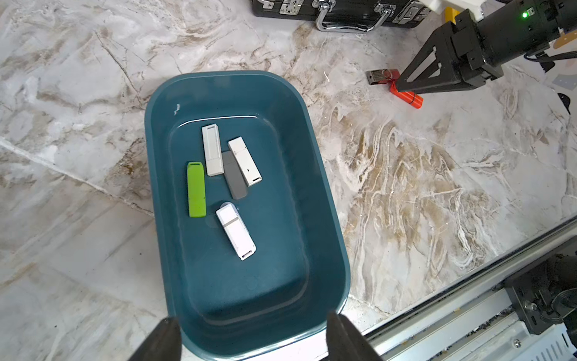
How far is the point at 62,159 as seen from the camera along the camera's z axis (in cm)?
23.7

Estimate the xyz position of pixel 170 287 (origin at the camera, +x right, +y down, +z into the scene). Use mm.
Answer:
(-92, 78, 191)

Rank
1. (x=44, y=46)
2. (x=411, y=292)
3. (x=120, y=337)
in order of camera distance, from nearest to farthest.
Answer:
(x=120, y=337) < (x=44, y=46) < (x=411, y=292)

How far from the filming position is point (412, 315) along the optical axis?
1.108 ft

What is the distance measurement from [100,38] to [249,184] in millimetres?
241

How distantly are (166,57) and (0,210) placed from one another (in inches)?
8.92

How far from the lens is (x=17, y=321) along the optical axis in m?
0.196

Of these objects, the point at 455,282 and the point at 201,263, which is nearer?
the point at 201,263

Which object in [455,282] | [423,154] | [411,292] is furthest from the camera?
[423,154]

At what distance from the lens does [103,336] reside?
0.217m

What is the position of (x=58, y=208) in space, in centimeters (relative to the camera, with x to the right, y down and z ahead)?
(-22.6, 2.6, 22.6)

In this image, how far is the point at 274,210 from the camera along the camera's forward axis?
303 millimetres

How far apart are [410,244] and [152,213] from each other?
1.057 feet

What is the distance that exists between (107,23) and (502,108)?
24.60 inches

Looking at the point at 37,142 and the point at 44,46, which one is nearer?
the point at 37,142

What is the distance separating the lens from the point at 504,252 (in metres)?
0.417

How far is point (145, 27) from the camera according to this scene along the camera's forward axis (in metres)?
0.304

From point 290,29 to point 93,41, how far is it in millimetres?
259

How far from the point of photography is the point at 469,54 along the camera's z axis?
0.330 meters

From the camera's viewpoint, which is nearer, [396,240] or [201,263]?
[201,263]

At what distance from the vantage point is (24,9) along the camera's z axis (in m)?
0.257

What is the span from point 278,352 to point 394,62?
423mm

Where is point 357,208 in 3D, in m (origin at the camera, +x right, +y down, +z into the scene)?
(0.085, 0.034, 0.348)
